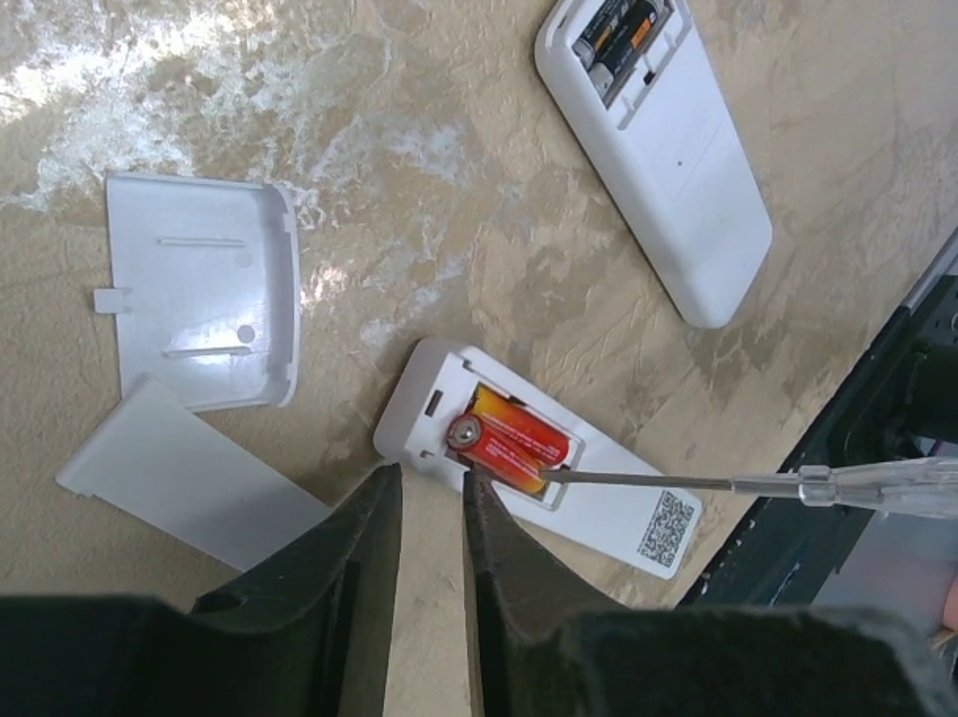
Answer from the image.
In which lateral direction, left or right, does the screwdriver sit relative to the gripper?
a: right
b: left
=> a
